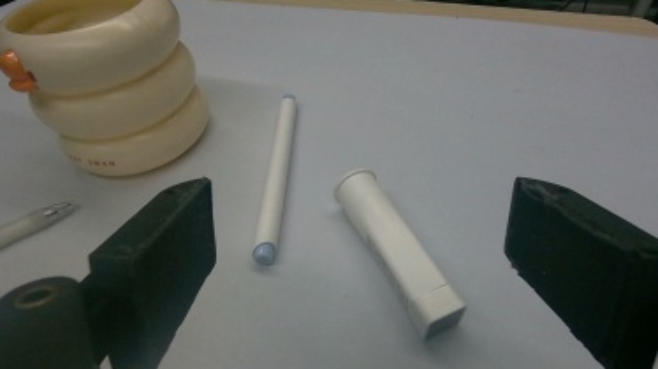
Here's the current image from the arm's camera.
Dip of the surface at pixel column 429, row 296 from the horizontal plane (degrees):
10
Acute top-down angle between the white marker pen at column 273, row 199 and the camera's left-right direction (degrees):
89
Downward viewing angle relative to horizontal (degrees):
46
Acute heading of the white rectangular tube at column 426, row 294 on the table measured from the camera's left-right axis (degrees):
66
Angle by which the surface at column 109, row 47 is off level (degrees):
69
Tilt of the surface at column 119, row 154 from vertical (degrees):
12
